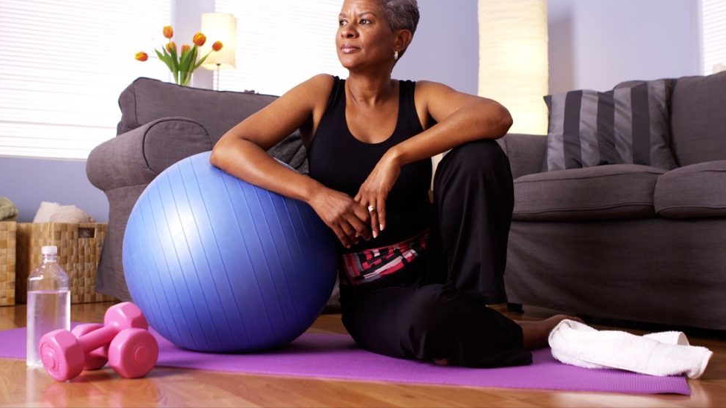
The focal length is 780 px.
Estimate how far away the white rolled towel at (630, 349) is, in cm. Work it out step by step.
Edge pixels: (548, 340), (711, 357)
Real span ≈ 34.9 cm
Apparent span = √((711 − 548)² + (357 − 340)²) = 164 px
Depth = focal length × real span ÷ apparent span = 780 × 34.9 ÷ 164 = 166.0 cm
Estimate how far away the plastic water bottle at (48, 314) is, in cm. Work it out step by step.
Edge pixels: (43, 245), (42, 367)
Real span ≈ 28.2 cm
Apparent span = √((43 − 42)² + (367 − 245)²) = 122 px
Depth = focal length × real span ÷ apparent span = 780 × 28.2 ÷ 122 = 180.3 cm
